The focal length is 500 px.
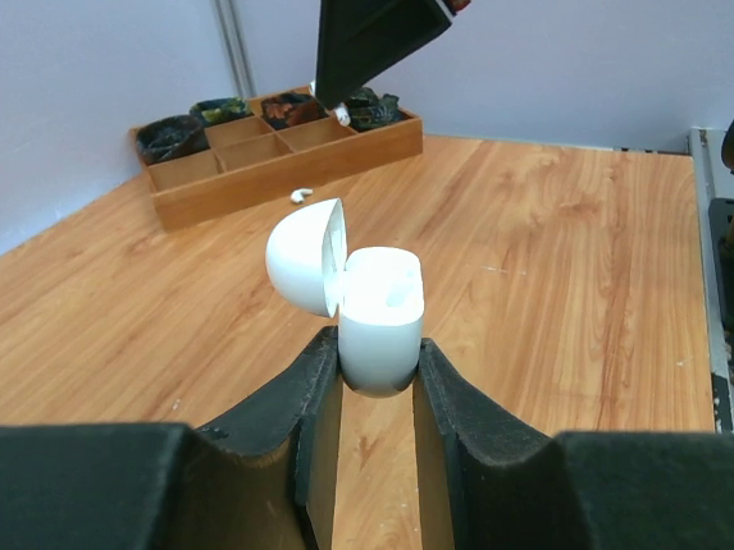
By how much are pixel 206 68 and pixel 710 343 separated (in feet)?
2.705

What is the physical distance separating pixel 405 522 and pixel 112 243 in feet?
1.513

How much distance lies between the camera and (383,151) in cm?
65.2

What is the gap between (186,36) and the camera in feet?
2.625

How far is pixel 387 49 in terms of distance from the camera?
24.8 centimetres

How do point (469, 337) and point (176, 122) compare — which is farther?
point (176, 122)

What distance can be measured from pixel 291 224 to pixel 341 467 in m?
0.235

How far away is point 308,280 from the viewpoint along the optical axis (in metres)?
0.110

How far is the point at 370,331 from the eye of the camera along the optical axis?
110mm

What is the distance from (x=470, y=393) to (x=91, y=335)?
1.441ft

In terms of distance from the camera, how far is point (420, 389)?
0.372 ft

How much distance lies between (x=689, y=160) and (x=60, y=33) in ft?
2.576

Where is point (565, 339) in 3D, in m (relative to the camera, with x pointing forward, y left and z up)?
(0.380, -0.153, -0.050)

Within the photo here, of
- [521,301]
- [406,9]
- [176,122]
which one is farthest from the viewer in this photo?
[176,122]

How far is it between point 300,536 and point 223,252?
0.484m

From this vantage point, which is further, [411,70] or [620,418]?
[411,70]

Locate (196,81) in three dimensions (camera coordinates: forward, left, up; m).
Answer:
(0.837, 0.283, 0.322)

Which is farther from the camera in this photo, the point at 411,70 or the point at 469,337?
the point at 411,70

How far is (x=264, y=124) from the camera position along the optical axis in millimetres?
703

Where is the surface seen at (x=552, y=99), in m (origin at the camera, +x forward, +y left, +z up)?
(0.720, -0.270, 0.256)

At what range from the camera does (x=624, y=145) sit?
0.714 metres

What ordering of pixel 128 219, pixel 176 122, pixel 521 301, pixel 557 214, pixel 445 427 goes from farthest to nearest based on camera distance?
pixel 176 122, pixel 128 219, pixel 557 214, pixel 521 301, pixel 445 427

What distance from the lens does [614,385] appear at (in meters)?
0.341
